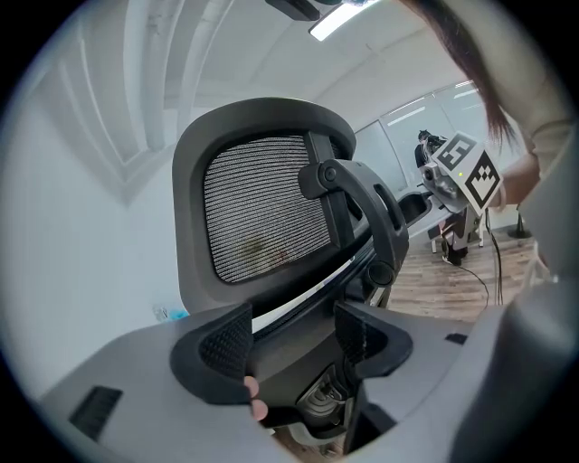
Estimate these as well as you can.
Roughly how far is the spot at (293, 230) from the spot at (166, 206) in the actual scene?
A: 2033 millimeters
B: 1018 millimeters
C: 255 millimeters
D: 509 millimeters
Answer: B
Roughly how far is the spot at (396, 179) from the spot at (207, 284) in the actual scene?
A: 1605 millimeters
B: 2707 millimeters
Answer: B
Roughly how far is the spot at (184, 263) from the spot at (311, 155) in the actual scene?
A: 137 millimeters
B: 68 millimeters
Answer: A
